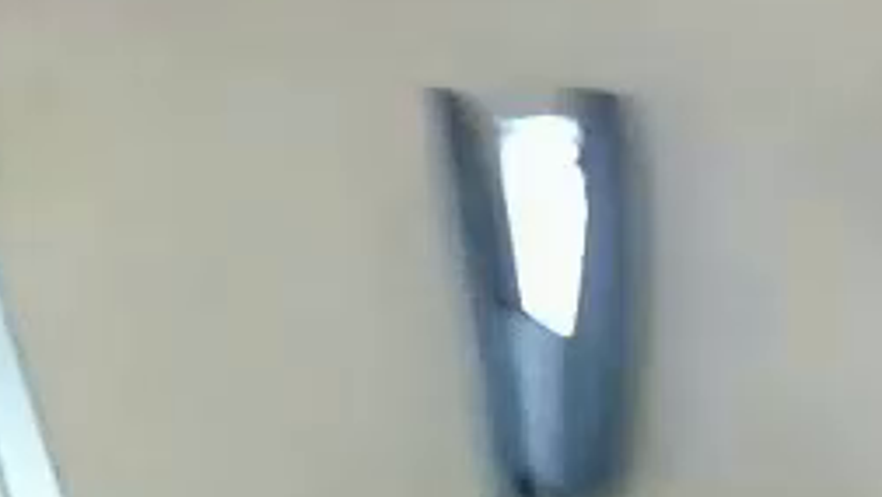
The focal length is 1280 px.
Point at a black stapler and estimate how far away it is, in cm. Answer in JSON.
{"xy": [540, 292], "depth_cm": 34.1}
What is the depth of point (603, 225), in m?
0.340
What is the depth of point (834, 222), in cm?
35.0
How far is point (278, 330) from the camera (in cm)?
38.9
